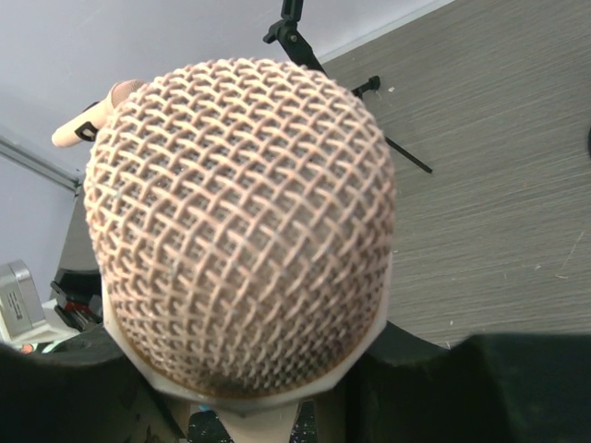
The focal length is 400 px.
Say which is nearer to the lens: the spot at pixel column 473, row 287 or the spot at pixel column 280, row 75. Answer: the spot at pixel column 280, row 75
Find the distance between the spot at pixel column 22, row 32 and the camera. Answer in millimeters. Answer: 588 mm
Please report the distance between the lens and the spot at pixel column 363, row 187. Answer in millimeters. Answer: 61 mm
